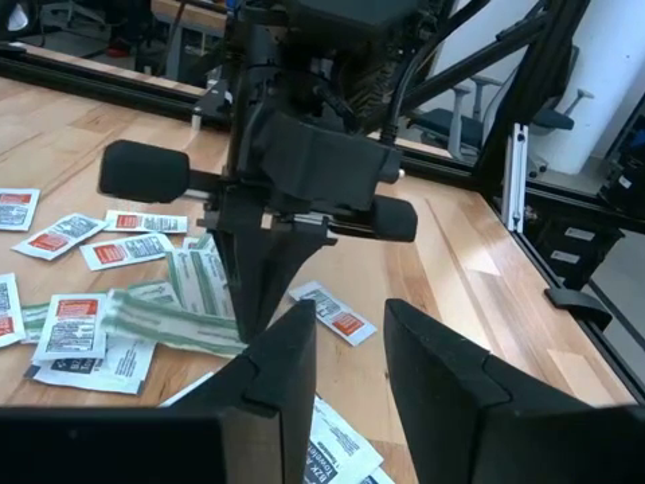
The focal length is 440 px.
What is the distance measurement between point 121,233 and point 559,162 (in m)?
4.109

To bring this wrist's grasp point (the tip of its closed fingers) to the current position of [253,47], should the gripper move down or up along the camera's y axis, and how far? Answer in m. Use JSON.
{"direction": "up", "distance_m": 0.119}

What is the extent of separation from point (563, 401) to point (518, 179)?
56.6cm

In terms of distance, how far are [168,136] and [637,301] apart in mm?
2430

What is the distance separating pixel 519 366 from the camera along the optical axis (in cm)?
32.1

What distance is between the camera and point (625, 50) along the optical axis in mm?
3348

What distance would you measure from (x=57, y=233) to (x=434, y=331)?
0.317m

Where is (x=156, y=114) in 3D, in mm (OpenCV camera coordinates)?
(-224, -171, 580)

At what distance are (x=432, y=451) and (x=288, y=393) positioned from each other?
3.2 cm

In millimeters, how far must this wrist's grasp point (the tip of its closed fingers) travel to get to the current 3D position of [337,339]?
192

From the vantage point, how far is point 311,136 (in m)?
0.190

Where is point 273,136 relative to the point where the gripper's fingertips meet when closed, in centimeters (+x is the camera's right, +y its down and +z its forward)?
(-3.0, -6.8, 8.9)

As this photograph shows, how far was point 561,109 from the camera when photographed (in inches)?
143.36

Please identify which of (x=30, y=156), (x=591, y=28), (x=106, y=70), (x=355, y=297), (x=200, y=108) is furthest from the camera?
(x=591, y=28)

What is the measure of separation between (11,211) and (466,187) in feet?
1.795

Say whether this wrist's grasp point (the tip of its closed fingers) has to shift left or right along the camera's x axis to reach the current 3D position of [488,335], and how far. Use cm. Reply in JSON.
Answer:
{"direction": "right", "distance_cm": 12.3}

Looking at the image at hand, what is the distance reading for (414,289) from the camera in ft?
1.228

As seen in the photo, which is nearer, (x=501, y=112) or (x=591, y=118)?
(x=501, y=112)

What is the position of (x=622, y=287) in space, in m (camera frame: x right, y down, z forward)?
(1.550, 0.233, 2.260)

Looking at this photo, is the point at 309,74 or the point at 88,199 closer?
the point at 309,74

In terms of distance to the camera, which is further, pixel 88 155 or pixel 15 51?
pixel 15 51

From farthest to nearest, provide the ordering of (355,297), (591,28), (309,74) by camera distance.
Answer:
(591,28)
(355,297)
(309,74)

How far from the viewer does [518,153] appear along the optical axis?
579 mm

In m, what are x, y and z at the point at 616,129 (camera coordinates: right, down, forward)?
(2.489, -0.952, 3.721)

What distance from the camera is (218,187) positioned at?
237mm

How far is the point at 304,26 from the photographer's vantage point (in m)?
0.182

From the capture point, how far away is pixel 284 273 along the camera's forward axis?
0.242 meters
